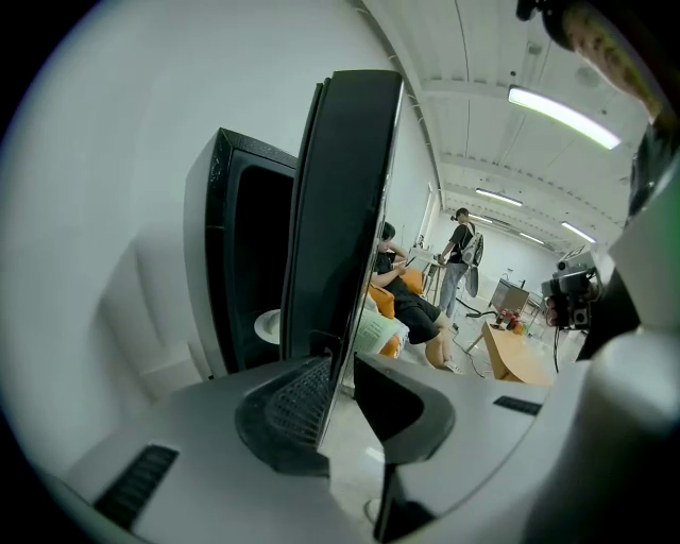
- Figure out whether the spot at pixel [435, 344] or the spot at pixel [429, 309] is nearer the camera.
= spot at pixel [435, 344]
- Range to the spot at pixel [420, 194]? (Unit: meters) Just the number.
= 2.66
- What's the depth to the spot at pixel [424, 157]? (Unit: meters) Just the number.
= 2.30
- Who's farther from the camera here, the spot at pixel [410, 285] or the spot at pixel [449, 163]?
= spot at pixel [449, 163]
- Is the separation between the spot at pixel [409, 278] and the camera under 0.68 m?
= No.
